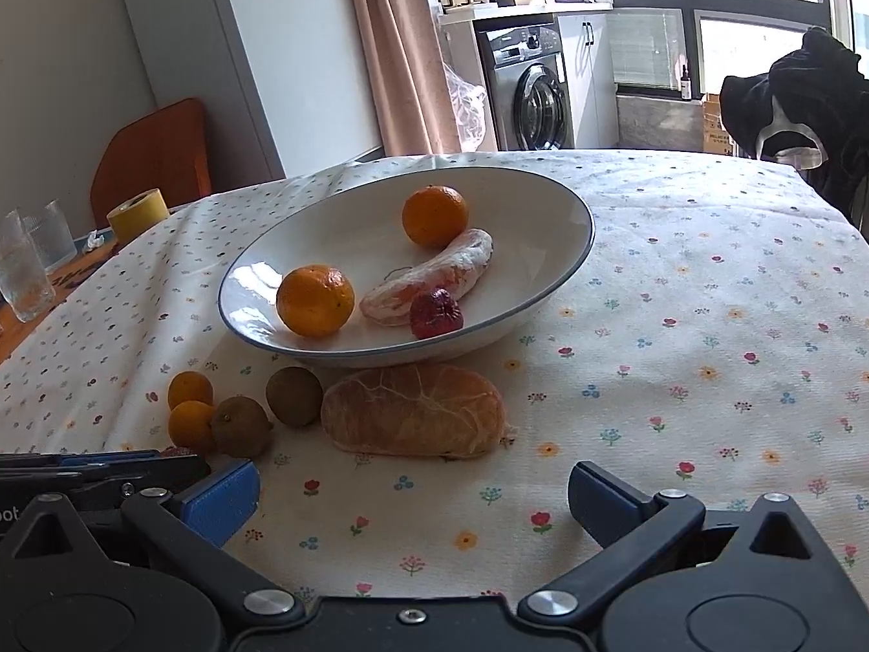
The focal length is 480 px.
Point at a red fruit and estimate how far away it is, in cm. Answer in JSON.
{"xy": [435, 313], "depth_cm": 21.6}
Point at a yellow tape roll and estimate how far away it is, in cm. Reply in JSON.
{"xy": [130, 219], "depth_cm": 51.7}
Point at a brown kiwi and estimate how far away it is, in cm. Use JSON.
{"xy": [241, 427], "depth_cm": 19.3}
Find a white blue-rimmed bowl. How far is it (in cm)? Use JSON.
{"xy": [539, 225], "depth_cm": 26.8}
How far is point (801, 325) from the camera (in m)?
0.18
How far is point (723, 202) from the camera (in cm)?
29.2
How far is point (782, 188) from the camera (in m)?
0.30
